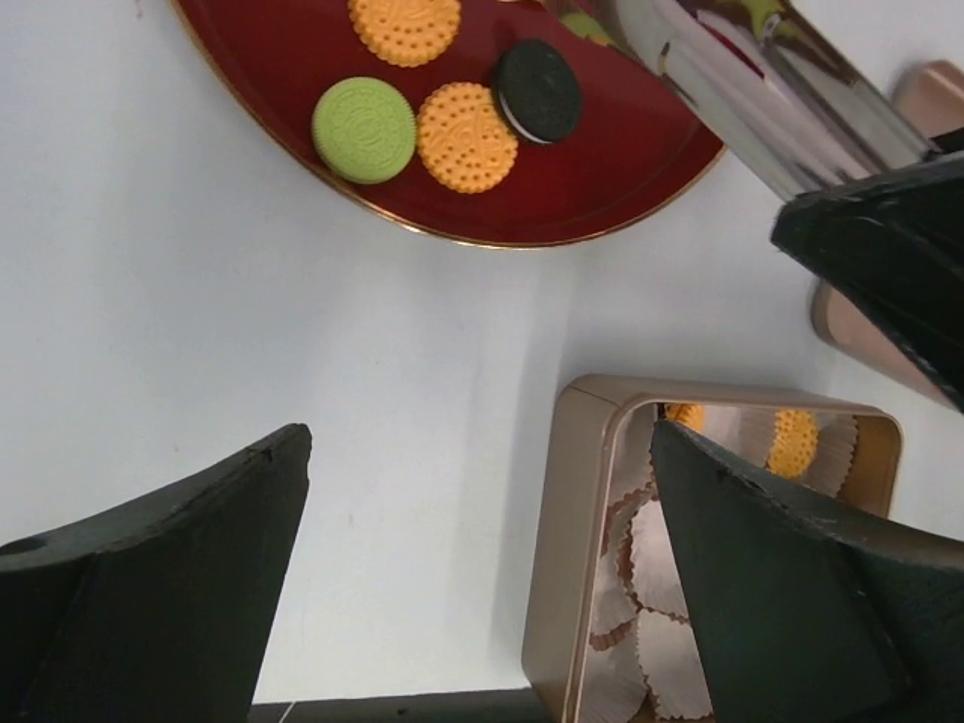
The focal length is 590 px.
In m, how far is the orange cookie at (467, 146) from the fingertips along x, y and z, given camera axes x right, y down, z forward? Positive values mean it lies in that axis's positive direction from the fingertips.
(-0.007, -0.117, 0.115)
